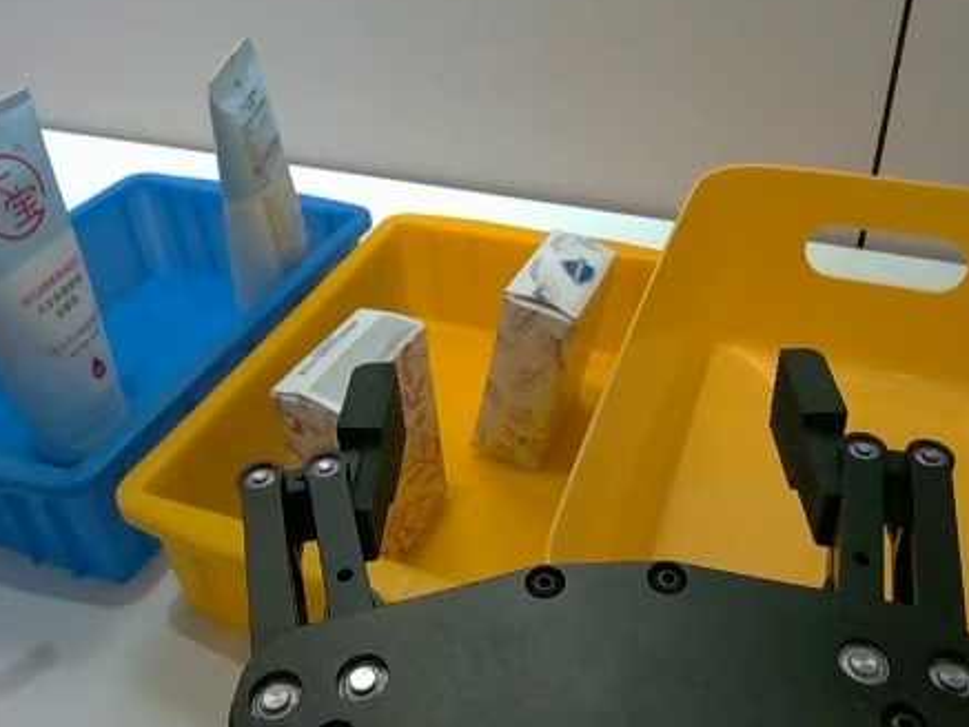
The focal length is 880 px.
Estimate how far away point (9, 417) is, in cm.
47.7
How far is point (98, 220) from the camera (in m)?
0.546
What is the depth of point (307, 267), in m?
0.476
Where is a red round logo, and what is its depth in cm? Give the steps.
Pixel: (9, 191)
Edge pixels: (8, 154), (8, 238)
Size in the image = 238 - 154 = 84 px
True size ≈ 3.5 cm
Depth = focal length × true size / size in the image = 880 × 3.5 / 84 = 36.7 cm
